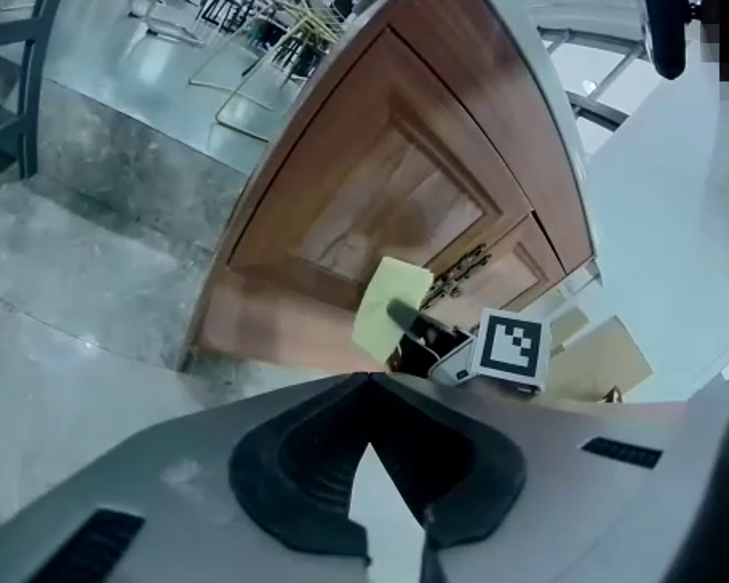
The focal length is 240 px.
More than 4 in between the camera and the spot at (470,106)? Yes
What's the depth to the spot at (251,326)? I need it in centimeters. 50.9 cm, roughly.
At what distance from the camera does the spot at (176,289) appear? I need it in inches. I'd estimate 21.2 in.
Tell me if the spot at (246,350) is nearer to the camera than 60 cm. Yes
